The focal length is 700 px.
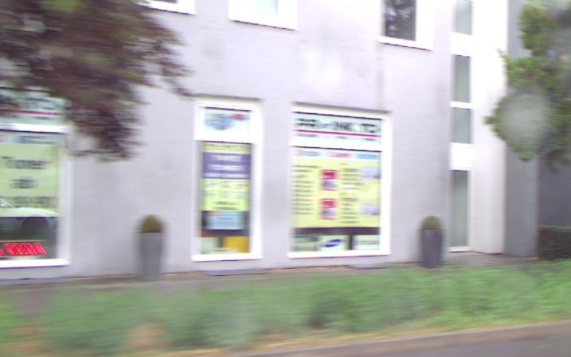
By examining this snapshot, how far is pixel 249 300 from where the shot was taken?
652 cm

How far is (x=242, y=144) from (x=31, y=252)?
13.2ft

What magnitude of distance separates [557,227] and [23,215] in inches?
431

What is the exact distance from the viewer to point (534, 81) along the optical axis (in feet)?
39.0

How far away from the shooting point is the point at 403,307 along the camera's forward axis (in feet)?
24.1

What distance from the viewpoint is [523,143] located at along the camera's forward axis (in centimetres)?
1150

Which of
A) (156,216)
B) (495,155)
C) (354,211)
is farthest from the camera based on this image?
(495,155)

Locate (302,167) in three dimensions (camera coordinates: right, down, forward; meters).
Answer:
(0.34, -0.20, 13.75)

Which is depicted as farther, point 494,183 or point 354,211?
point 494,183

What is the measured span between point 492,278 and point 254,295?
10.1 feet

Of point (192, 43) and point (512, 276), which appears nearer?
point (512, 276)

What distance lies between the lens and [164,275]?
1151 centimetres

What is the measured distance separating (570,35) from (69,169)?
28.1ft

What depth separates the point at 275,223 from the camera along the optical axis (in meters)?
13.3

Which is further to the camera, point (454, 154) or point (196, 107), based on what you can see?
point (454, 154)

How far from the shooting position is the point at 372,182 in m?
14.4

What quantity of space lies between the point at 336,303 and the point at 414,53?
888cm

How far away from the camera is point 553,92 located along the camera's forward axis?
11333 mm

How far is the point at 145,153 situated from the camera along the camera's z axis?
12.2 metres

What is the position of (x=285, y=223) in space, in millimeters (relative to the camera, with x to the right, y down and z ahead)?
(12, 832, 13333)

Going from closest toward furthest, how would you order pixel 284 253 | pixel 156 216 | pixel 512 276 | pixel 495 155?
pixel 512 276, pixel 156 216, pixel 284 253, pixel 495 155

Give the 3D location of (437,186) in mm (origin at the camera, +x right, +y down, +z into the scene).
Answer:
(3310, 181, 14916)

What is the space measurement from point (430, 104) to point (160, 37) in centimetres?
823
